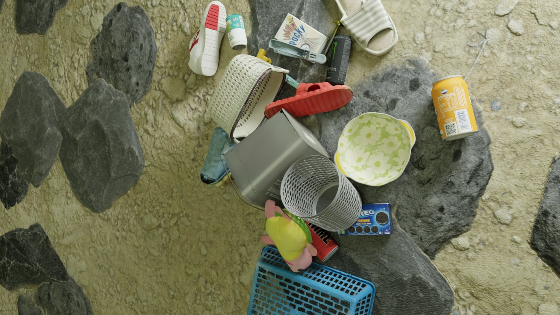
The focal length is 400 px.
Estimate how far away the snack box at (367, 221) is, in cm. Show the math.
Edges: (337, 232), (391, 230)
Actual size ≈ 14.6 cm
Size in pixels = √((391 − 337)² + (232 − 230)²) = 54 px
Depth = focal length × actual size / size in pixels = 400 × 14.6 / 54 = 108.1 cm
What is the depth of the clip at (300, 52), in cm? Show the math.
Edges: (268, 44), (325, 61)
Actual size ≈ 16.9 cm
Size in pixels = √((325 − 268)² + (61 − 44)²) = 59 px
Depth = focal length × actual size / size in pixels = 400 × 16.9 / 59 = 114.6 cm
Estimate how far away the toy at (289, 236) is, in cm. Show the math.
Edges: (265, 203), (316, 254)
Actual size ≈ 19.5 cm
Size in pixels = √((316 − 265)² + (254 − 203)²) = 72 px
Depth = focal length × actual size / size in pixels = 400 × 19.5 / 72 = 108.3 cm
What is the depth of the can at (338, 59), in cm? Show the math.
Edges: (342, 34), (332, 85)
Actual size ≈ 14.2 cm
Size in pixels = √((342 − 332)² + (85 − 34)²) = 52 px
Depth = focal length × actual size / size in pixels = 400 × 14.2 / 52 = 109.2 cm
